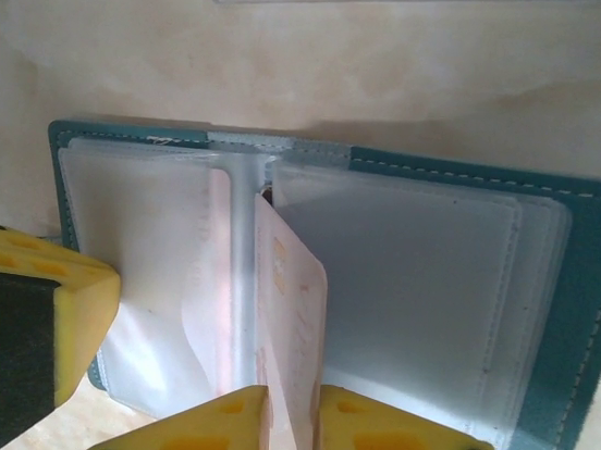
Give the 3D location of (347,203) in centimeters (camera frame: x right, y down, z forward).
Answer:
(1.2, -0.5, 10.9)

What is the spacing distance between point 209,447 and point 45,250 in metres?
0.088

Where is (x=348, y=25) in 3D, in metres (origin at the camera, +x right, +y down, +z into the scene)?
(0.011, -0.046, 0.101)

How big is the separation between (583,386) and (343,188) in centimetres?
7.5

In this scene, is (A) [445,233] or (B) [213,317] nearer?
(A) [445,233]

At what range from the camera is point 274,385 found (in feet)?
0.336

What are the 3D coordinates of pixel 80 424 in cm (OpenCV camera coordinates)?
(-9.9, 8.9, 18.4)

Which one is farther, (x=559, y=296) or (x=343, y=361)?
(x=343, y=361)

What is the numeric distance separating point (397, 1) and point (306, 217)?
0.054 m

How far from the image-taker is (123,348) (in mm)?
146

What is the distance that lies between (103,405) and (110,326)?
0.062 metres

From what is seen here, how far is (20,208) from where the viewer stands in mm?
156

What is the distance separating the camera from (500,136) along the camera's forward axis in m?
0.096

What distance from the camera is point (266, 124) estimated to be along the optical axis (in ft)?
0.374

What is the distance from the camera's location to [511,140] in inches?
3.78

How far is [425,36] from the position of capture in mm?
96

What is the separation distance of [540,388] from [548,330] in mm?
16

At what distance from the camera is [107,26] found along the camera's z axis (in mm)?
122

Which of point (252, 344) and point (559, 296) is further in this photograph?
point (252, 344)

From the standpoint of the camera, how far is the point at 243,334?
125 millimetres

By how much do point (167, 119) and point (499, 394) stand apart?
0.385ft
